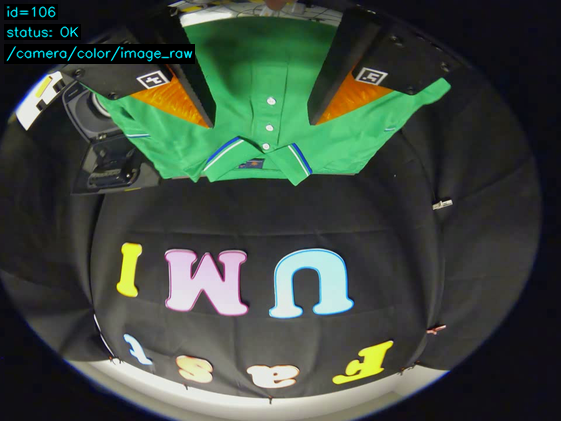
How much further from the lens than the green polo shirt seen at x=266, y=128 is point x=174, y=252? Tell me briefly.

Point x=174, y=252 is 483 mm farther back.

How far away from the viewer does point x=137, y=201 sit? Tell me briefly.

Roughly 756 mm.

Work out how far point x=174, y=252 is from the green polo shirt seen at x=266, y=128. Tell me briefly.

I get 720 mm.

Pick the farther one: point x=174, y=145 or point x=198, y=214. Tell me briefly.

I'd go with point x=198, y=214.

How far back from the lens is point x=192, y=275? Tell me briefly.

About 677 mm.

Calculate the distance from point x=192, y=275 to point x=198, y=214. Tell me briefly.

I'd say 292 mm.

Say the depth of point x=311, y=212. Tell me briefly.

761 mm.

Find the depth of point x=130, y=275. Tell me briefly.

The camera is 647 mm from point x=130, y=275.

